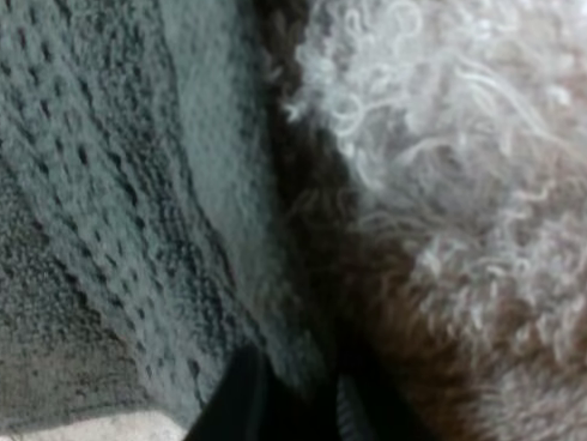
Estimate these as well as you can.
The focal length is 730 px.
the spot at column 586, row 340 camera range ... 0.091 meters
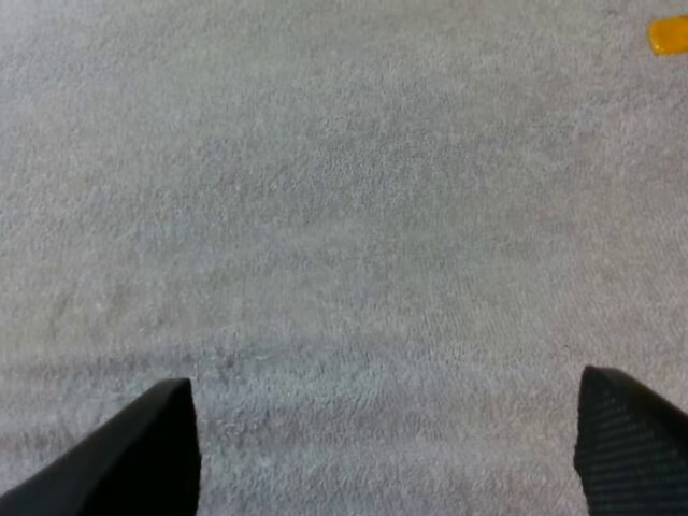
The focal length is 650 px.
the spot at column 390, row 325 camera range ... 0.309 meters
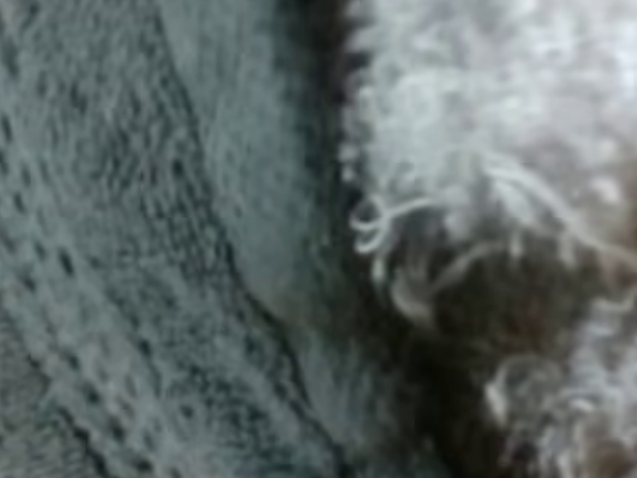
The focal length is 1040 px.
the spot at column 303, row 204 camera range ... 0.107 meters
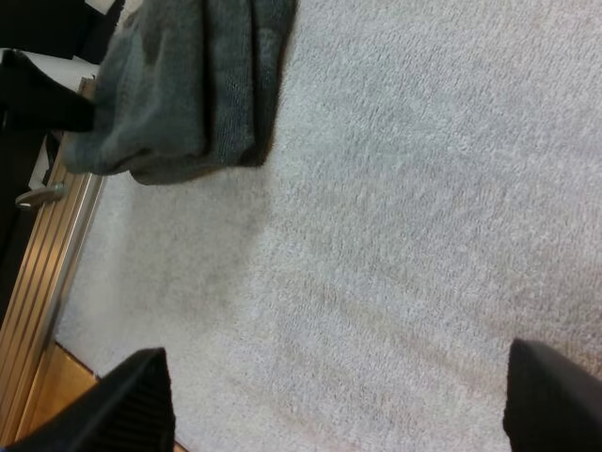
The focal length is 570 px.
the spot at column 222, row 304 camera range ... 0.427 meters
